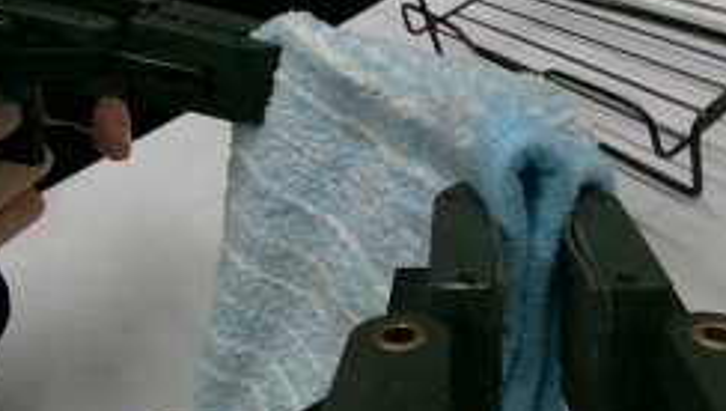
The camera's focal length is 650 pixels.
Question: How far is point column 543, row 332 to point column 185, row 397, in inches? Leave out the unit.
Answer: 9.3

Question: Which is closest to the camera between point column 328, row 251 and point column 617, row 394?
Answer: point column 617, row 394

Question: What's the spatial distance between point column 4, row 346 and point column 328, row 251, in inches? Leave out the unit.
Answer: 11.1

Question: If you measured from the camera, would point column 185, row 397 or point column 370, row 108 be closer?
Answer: point column 370, row 108

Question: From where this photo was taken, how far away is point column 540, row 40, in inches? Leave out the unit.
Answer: 15.8

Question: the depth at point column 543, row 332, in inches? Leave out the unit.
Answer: 3.5

